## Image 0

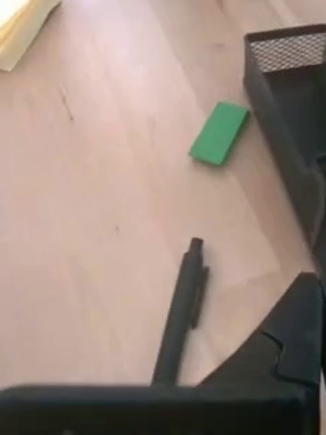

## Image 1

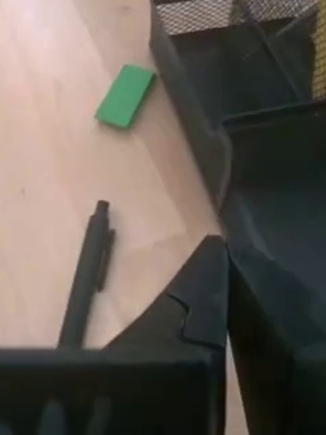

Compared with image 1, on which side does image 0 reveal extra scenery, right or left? left
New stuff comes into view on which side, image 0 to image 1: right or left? right
